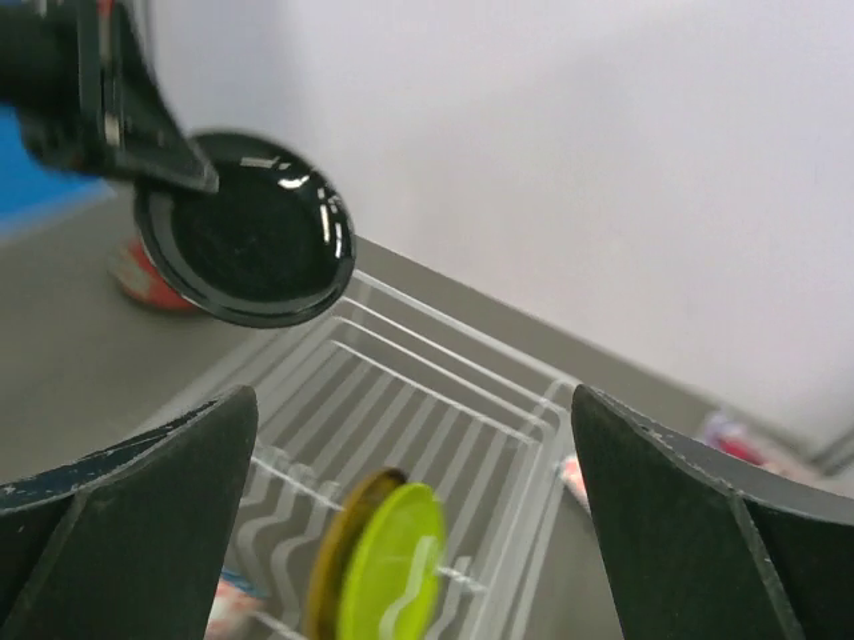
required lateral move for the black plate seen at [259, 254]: left
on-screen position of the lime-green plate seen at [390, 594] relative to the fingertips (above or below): below
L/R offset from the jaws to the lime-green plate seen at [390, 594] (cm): 2.3 to the left
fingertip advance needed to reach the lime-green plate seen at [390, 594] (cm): 1.4
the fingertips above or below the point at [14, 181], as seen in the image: below
